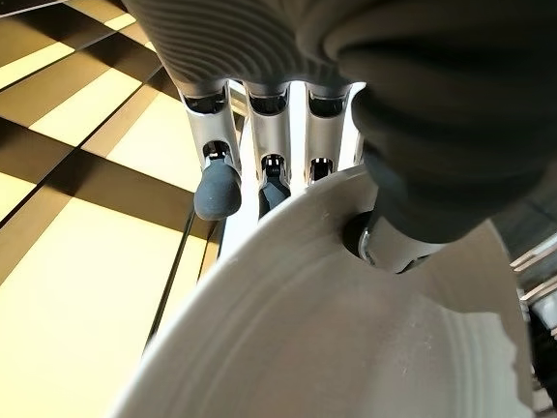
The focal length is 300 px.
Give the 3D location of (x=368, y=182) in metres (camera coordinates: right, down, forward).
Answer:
(0.030, -0.009, 0.102)

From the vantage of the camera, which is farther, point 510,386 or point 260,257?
point 510,386

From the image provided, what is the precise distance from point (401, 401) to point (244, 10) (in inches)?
6.35

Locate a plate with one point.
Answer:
(362,367)

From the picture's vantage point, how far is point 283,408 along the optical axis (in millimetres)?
107

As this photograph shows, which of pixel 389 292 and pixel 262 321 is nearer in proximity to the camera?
pixel 262 321

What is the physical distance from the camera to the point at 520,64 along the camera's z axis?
1.68 inches

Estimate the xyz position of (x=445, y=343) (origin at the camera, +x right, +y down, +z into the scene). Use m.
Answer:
(0.084, 0.068, 0.147)

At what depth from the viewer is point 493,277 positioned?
0.143 m

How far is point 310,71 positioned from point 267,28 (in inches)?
0.72

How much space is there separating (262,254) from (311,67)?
0.173ft

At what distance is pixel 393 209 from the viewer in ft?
0.240

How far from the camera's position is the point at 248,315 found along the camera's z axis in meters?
0.087

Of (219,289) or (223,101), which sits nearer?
(219,289)

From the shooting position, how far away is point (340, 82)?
0.308ft

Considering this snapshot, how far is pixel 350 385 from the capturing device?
0.126 metres

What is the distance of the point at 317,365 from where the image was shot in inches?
4.62

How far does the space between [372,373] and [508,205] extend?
105 mm
